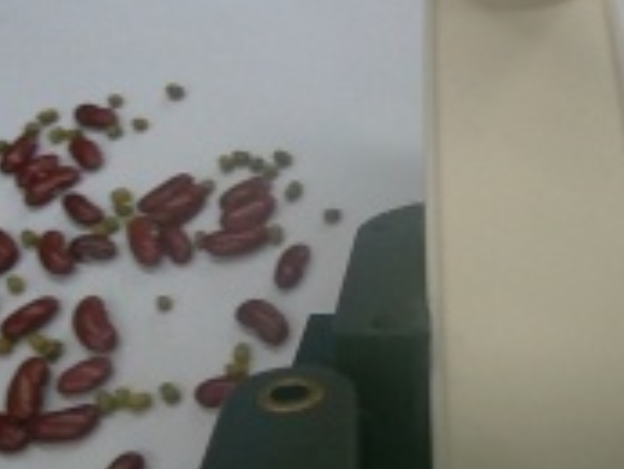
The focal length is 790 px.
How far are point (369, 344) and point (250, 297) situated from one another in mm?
136

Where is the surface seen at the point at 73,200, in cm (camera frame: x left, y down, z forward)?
(6.6, -0.9, 24.4)

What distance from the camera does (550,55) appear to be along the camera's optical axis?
95 millimetres

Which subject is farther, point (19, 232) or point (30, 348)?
point (19, 232)

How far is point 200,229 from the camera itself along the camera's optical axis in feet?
0.759

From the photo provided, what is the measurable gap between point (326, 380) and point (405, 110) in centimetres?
18.4

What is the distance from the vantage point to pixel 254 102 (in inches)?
10.37

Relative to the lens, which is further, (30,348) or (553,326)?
(30,348)

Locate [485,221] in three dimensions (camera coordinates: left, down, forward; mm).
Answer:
(-19, -1, 85)

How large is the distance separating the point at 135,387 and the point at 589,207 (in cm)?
14.6

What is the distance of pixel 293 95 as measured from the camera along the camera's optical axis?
10.35 inches

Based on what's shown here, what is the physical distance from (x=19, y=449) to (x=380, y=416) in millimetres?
144

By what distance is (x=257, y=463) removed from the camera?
6.6cm

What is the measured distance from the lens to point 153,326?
214mm

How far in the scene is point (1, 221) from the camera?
0.249m

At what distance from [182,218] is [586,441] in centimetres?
17.5

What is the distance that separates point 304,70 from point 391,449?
0.205 metres

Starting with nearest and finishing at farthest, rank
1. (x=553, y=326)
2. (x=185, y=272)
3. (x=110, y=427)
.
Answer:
(x=553, y=326) < (x=110, y=427) < (x=185, y=272)

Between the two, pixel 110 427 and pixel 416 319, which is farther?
pixel 110 427

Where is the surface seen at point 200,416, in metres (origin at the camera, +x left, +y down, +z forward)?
(0.026, 0.044, 0.194)

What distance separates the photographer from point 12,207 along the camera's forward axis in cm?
25.2

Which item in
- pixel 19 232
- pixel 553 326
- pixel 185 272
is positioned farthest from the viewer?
pixel 19 232

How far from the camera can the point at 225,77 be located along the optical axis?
0.274 meters
